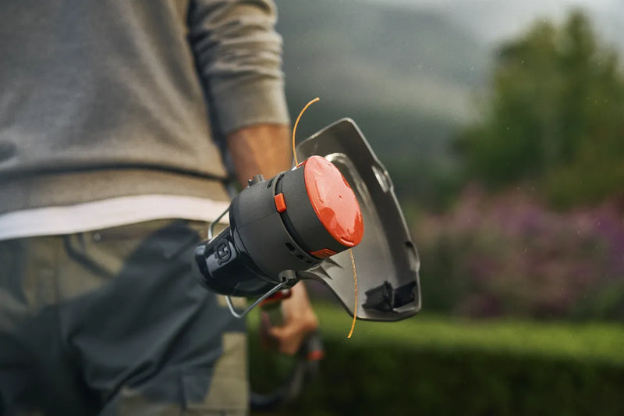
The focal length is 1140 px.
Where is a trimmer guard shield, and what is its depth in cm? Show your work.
Pixel: (380, 232)
Opposite edges: (341, 120), (389, 320)
Apparent span = √((389 − 341)² + (320 − 120)²) = 206 px
Physical span ≈ 22.0 cm
Distance from the camera = focal length × physical span / apparent span = 1140 × 22.0 / 206 = 121.7 cm
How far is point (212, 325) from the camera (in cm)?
135.8
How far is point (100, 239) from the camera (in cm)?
133.1
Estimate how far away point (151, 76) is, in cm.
134.2
